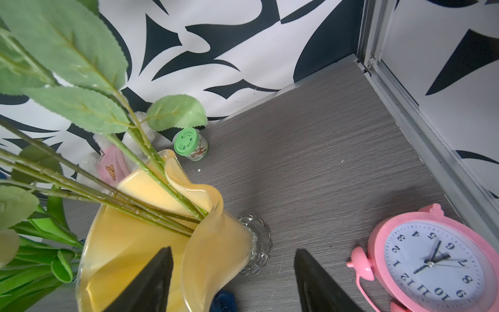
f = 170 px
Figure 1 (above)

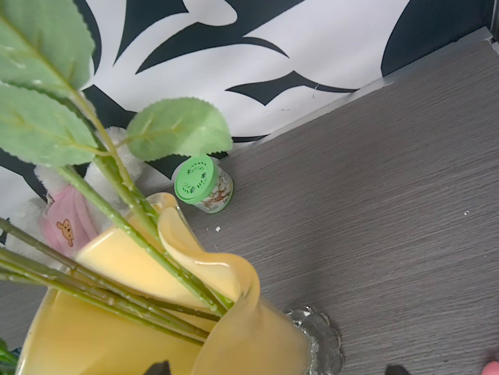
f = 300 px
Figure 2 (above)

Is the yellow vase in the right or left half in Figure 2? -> left
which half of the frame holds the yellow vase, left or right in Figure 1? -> left
